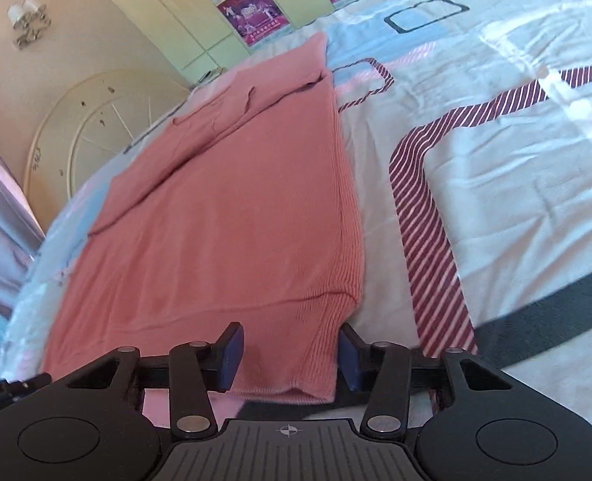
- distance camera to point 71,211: 83 cm
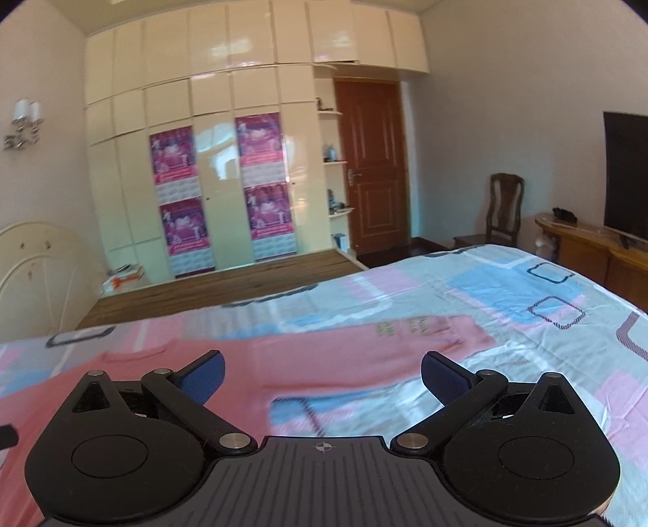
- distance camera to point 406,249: 336 cm
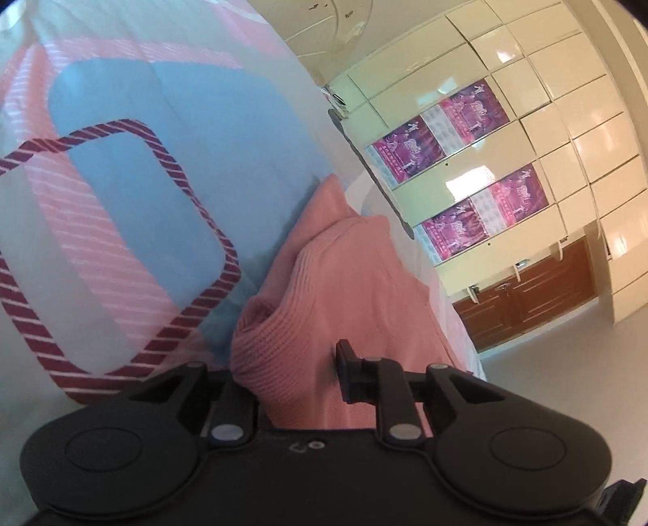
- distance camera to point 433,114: 197 cm
